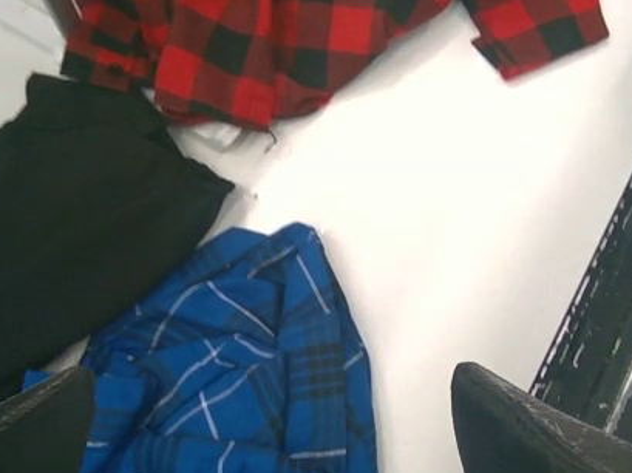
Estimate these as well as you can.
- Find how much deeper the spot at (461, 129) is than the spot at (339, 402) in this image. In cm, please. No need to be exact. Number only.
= 13
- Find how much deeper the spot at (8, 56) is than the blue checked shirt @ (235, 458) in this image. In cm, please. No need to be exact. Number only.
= 21
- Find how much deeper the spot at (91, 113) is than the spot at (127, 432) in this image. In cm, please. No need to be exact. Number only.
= 9
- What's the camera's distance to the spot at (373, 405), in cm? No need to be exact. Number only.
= 46
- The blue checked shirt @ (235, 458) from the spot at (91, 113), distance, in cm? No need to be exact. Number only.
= 33
